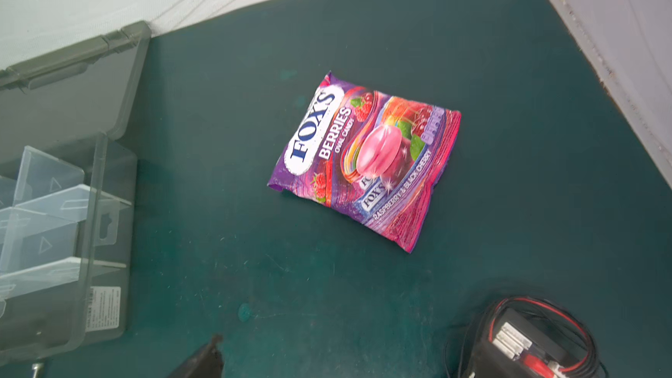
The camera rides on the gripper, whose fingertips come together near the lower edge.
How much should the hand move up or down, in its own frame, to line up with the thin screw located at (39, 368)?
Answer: down 153mm
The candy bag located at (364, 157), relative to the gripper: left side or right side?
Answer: right
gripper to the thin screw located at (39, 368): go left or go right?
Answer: left
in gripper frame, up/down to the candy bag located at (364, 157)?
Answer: up 23mm
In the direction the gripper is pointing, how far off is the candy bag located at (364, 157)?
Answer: 167mm
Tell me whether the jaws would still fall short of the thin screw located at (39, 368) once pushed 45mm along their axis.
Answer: yes
